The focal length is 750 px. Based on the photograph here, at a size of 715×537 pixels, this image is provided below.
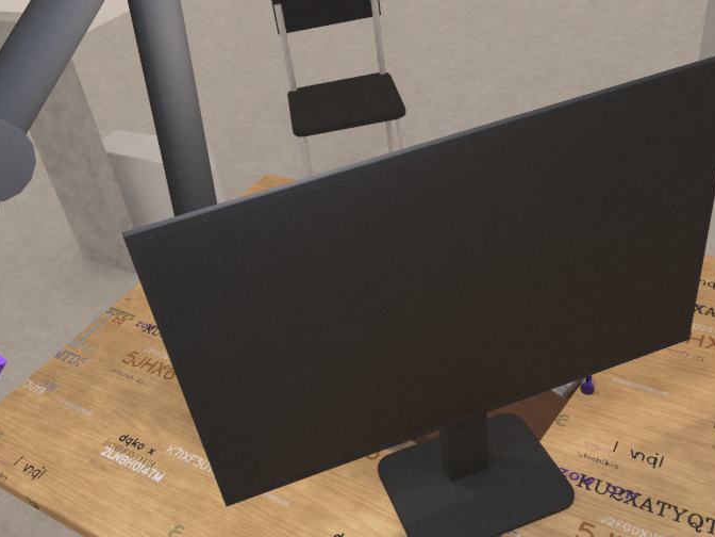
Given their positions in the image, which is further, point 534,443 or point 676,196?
point 534,443

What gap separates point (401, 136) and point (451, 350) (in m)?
2.14

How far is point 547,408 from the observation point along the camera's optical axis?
1.09m

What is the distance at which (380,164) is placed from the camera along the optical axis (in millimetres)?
683

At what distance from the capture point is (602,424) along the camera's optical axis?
1055 millimetres

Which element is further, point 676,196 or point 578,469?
point 578,469

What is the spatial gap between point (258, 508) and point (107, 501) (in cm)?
22.5

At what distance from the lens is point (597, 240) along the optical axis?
0.83 meters

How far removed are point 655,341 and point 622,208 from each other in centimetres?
23.2

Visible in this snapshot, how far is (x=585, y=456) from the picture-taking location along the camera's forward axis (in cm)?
101.6

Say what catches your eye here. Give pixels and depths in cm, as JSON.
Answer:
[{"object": "monitor", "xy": [442, 296], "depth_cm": 79.6}]

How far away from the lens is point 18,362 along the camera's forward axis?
2.66 m

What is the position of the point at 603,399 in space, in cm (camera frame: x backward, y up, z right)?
(-109.1, -18.7, 35.3)

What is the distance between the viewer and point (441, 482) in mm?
997

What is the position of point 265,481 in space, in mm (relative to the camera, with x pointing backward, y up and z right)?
(-859, -245, -106)

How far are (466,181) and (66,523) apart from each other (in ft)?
2.49

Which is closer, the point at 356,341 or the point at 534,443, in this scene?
the point at 356,341

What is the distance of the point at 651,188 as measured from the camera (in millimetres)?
814
